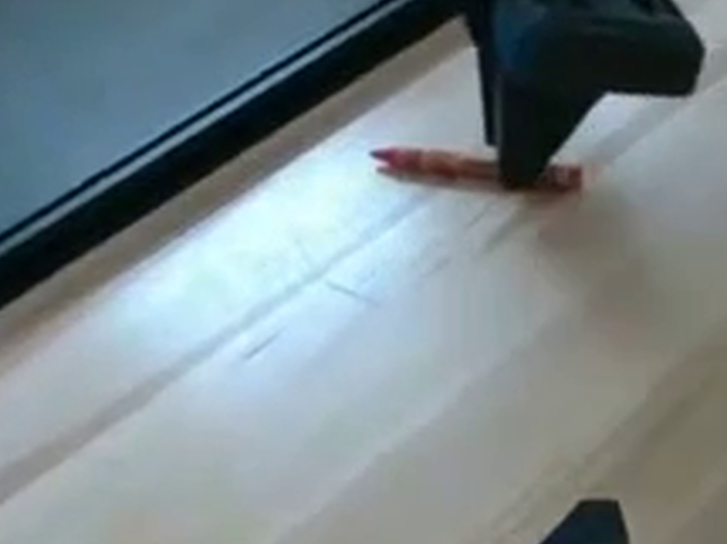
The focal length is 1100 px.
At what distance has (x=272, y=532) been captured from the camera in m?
0.341

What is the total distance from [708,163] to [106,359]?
233 millimetres

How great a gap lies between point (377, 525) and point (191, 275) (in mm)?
154

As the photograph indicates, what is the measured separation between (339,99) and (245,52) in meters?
2.011

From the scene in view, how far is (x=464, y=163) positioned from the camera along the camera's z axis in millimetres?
439

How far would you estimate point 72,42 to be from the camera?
2.731m

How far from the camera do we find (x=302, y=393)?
38.1 centimetres

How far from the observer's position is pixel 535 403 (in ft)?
1.128

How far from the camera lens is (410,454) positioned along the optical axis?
34.5cm

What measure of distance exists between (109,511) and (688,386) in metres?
0.189

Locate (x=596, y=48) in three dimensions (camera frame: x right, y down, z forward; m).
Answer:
(0.063, -0.060, 0.294)

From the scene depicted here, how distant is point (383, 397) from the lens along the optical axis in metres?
0.367

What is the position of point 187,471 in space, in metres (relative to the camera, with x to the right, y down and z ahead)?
(-0.055, 0.065, 0.371)

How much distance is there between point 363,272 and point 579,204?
0.084 meters

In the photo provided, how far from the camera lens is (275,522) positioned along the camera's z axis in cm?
34.3

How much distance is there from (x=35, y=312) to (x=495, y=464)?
21.0 centimetres

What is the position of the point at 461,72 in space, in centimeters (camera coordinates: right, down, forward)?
(4.5, -8.8, 49.6)

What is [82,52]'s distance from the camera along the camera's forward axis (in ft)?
8.771
